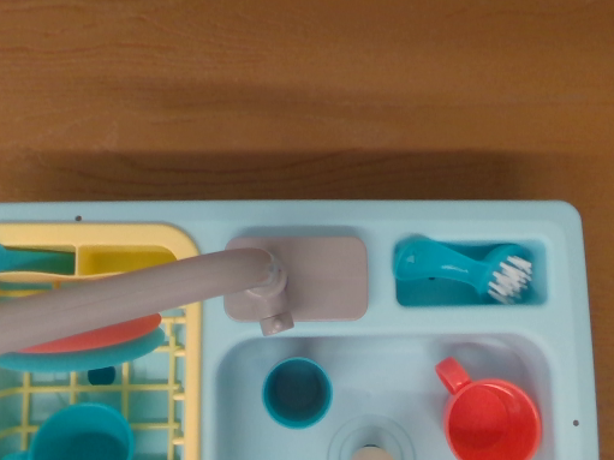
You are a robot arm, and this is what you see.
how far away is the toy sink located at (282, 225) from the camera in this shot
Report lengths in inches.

17.2 inches.

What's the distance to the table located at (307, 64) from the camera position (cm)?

56.0 centimetres.

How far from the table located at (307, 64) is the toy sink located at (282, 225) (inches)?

6.9 inches.

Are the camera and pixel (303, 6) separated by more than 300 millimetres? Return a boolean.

True

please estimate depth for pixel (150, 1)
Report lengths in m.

0.565 metres.

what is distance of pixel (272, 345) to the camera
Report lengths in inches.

19.2 inches.

